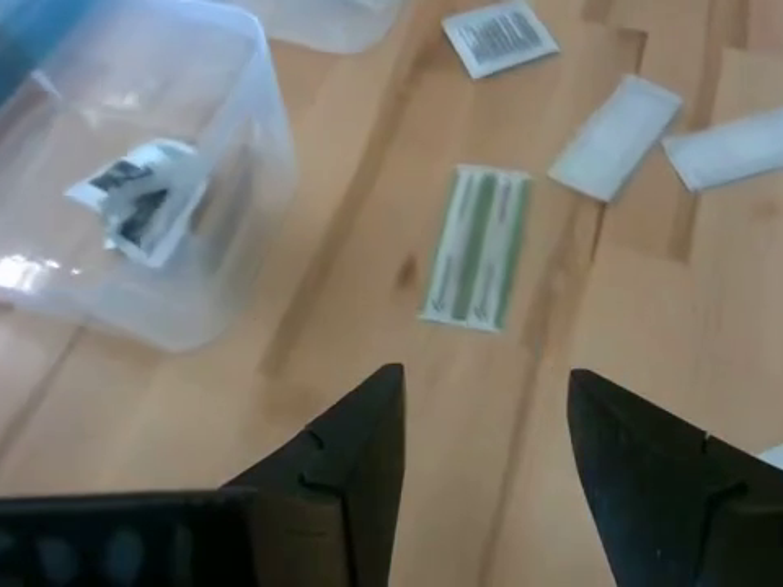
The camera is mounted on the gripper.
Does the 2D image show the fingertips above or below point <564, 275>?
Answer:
below
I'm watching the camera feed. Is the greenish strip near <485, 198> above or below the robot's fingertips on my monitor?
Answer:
above
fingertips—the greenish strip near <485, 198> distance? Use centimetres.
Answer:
17.6
